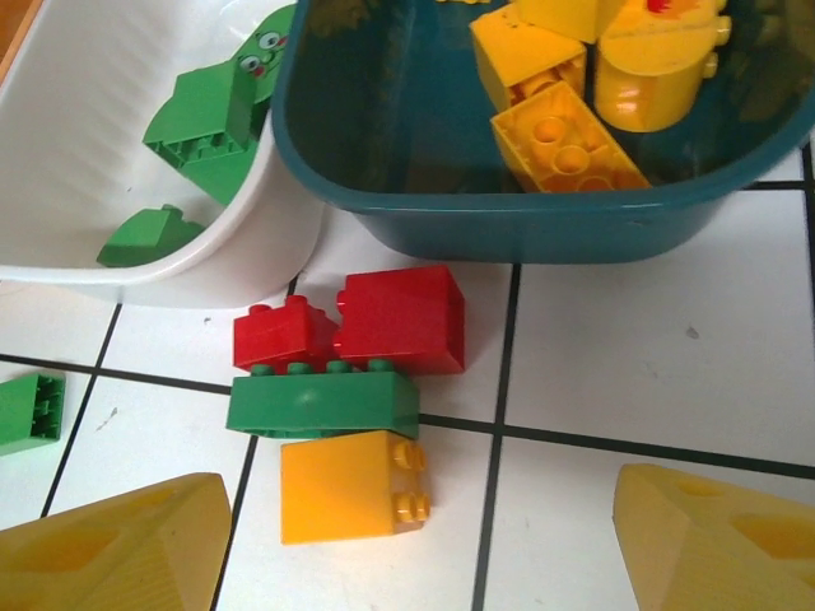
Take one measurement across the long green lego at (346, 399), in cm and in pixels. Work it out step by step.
Real span ≈ 6.9 cm
Endpoints: (229, 399), (418, 399)
Span in pixels = 418 − 229 = 189 px
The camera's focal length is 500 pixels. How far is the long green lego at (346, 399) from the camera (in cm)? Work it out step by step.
Distance = focal length × real span / span in pixels = 500 × 6.9 / 189 = 18.3 cm
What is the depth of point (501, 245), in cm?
16.8
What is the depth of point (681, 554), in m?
0.071
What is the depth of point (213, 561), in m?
0.087
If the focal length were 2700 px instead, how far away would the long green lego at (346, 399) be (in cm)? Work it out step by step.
Distance = focal length × real span / span in pixels = 2700 × 6.9 / 189 = 98.6 cm
